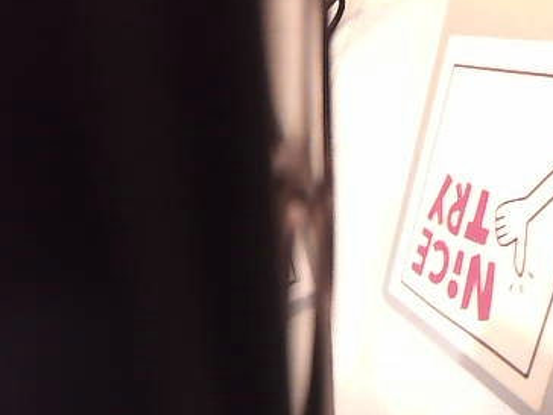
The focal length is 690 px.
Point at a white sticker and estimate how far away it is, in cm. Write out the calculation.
Location: (529, 119)
Opposite edges: (457, 350), (552, 42)
Apparent size = √((552 − 457)² + (350 − 42)²) = 322 px
Actual size ≈ 9.1 cm
Depth = focal length × actual size / apparent size = 690 × 9.1 / 322 = 19.5 cm
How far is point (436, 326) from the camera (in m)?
0.22
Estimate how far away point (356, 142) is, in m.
0.34
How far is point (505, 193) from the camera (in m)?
0.20
